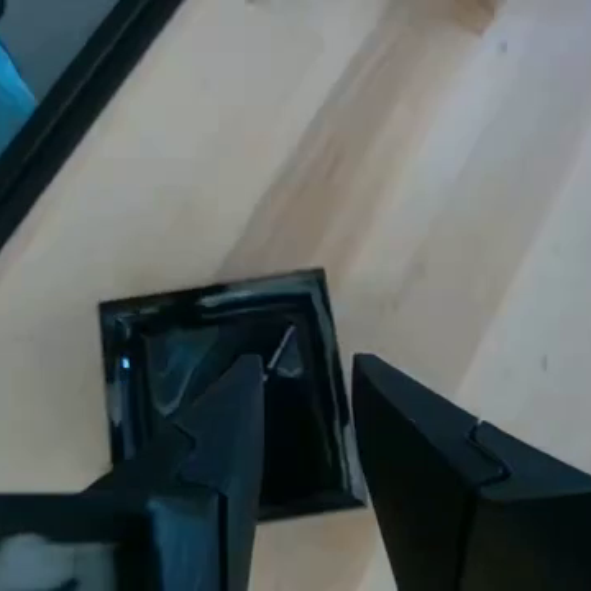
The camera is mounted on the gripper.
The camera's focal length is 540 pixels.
Query: gripper has to go right for the square plate @ column 189, row 355?
Result: no
Query: find the forward offset of the square plate @ column 189, row 355 from the fingertips along the gripper's pointing direction
(in cm) No need to be exact. Leave out the unit.
Result: 3
